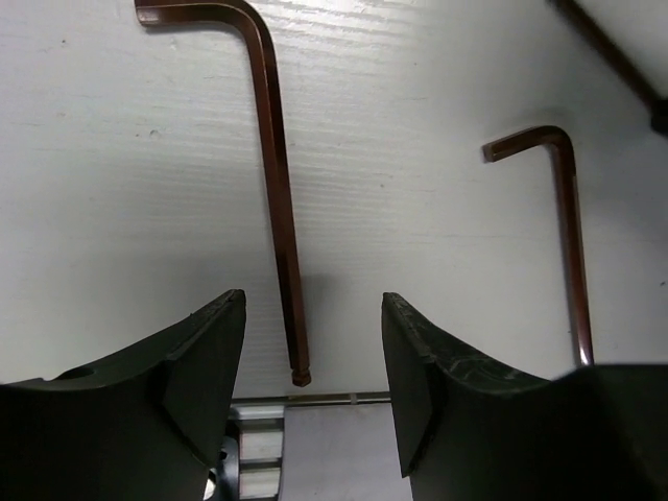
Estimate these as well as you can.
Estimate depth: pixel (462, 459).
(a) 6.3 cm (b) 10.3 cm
a
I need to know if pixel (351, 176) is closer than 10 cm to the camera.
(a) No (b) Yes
a
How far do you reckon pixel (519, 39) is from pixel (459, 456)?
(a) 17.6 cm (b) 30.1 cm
a
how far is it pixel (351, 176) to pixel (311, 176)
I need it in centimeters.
1.8 cm
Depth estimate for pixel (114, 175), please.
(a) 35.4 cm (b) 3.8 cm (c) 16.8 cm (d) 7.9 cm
c
